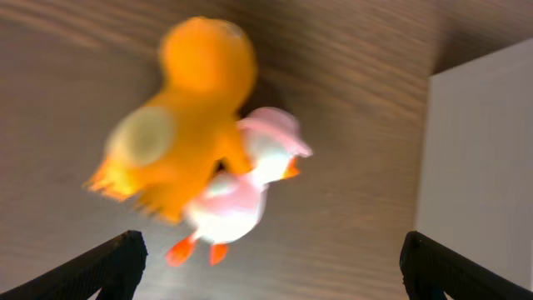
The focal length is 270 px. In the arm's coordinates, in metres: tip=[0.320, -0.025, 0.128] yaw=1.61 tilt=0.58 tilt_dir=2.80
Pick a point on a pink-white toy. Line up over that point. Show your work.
Pink-white toy: at (225, 211)
Where the gripper would land: (235, 209)
Error right in the picture ≈ -0.007 m
Error up in the picture ≈ -0.001 m
Picture right, in the arm's axes = (cos(yaw), sin(yaw)) = (cos(1.61), sin(1.61)) = (-0.039, 0.999)
Picture up, in the arm's axes = (-sin(yaw), cos(yaw)) = (-0.999, -0.039)
Move = error right × picture right + error up × picture up = -0.007 × (-0.039, 0.999) + (-0.001) × (-0.999, -0.039) = (0.001, -0.007) m
New position = tip + move = (0.320, -0.025) + (0.001, -0.007) = (0.321, -0.032) m
Length of the move = √(0.001² + (-0.007)²) = 0.007 m
Already lined up (within 0.02 m)? 0.007 < 0.02, so yes
